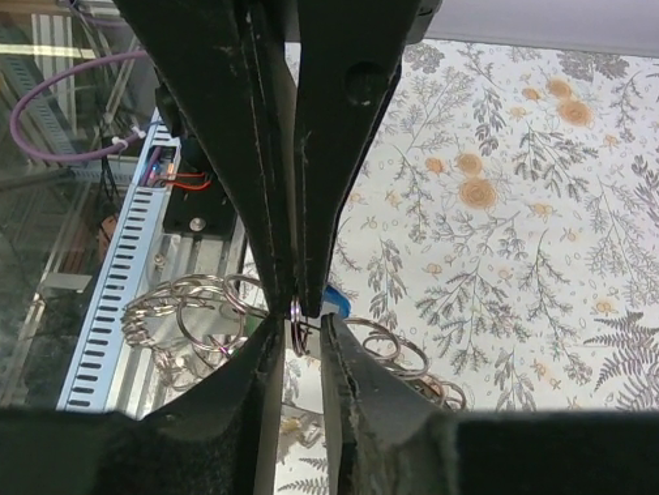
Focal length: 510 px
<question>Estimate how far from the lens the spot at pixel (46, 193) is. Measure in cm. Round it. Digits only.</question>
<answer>52</answer>
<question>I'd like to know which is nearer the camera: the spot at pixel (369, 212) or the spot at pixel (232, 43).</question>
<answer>spot at pixel (232, 43)</answer>
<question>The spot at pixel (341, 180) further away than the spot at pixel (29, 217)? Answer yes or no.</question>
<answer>no</answer>
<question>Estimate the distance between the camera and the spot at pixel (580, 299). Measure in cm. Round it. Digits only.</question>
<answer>49</answer>
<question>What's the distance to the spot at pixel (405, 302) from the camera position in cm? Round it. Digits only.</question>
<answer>48</answer>
